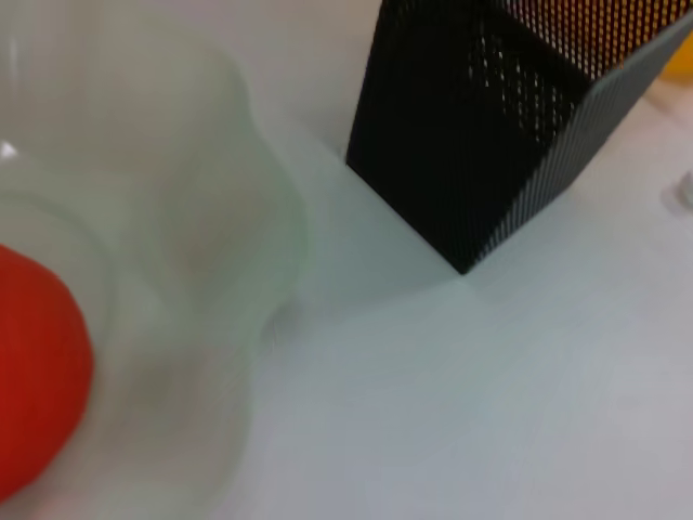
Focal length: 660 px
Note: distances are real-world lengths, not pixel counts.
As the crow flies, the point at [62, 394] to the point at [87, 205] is 8.7 cm.
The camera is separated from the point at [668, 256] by 27.8 cm.
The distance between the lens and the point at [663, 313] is 26.4 cm.
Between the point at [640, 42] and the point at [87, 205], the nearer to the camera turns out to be the point at [640, 42].
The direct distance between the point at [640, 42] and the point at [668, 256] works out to 12.8 cm.
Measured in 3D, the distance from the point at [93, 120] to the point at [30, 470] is 13.0 cm.
